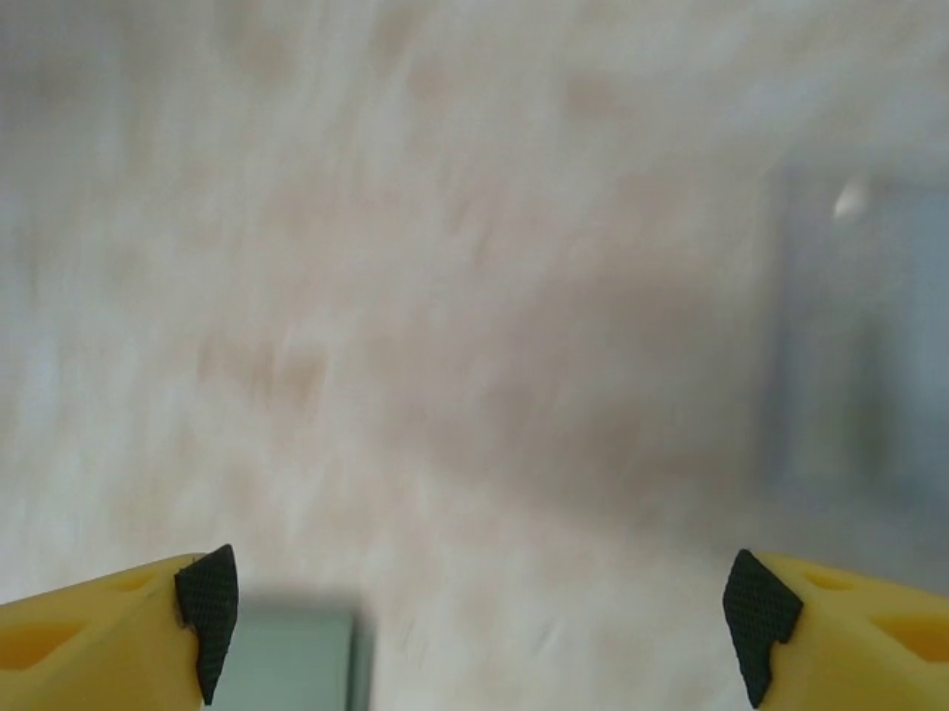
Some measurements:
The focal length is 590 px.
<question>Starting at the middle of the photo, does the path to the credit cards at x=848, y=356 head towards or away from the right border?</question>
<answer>Towards</answer>
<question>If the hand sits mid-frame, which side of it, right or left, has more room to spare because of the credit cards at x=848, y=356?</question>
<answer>Left</answer>
